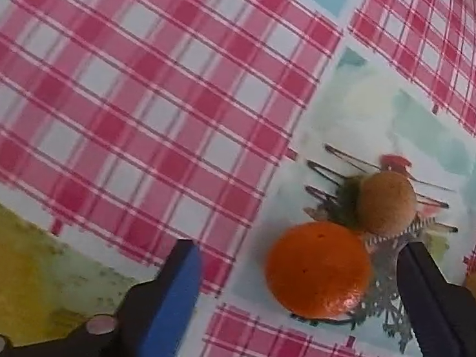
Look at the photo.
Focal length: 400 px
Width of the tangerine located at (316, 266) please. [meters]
That'd be about 0.035 m.

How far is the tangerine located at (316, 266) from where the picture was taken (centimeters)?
The depth is 11.9 cm.

